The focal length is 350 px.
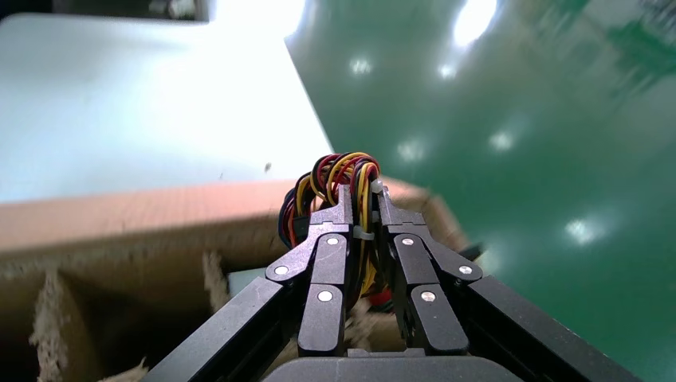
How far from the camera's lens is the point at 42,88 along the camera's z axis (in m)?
0.613

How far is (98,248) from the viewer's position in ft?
0.730

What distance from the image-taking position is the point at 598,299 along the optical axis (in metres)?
0.640

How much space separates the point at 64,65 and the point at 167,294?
63.7cm

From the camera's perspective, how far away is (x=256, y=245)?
27.3 cm

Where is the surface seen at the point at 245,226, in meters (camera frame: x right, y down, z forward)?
(-0.070, 0.023, 0.257)

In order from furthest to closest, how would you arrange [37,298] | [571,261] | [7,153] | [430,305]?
[571,261], [7,153], [37,298], [430,305]

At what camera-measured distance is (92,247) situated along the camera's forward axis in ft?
0.725

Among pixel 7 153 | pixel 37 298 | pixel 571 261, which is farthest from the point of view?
pixel 571 261

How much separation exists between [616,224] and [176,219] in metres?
0.921

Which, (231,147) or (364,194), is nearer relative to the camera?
(364,194)

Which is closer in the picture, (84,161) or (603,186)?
(84,161)

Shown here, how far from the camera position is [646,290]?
68.5 cm

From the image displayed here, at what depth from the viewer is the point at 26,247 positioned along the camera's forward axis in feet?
0.674

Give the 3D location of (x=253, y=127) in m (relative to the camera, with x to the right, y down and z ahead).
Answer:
(-0.169, -0.132, 0.681)

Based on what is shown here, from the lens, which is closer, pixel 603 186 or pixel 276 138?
pixel 276 138

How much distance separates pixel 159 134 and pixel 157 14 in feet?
3.179

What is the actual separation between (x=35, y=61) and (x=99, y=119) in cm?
19.5

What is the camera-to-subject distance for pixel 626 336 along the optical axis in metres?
0.604

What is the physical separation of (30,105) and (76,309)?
54.8 cm

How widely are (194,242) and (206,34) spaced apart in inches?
29.11

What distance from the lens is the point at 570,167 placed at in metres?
0.875

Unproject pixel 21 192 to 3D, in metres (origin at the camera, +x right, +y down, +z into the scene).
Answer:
(-0.458, -0.003, 0.494)
